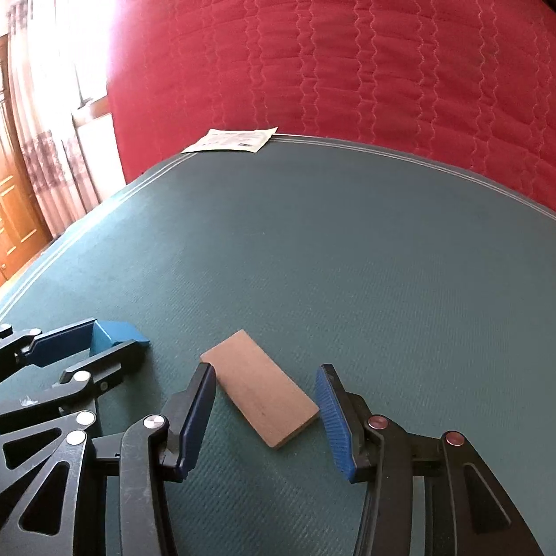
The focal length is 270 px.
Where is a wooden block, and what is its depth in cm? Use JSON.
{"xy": [274, 404], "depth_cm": 11.3}
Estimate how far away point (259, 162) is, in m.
0.33
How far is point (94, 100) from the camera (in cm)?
111.5
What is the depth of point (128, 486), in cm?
4.7
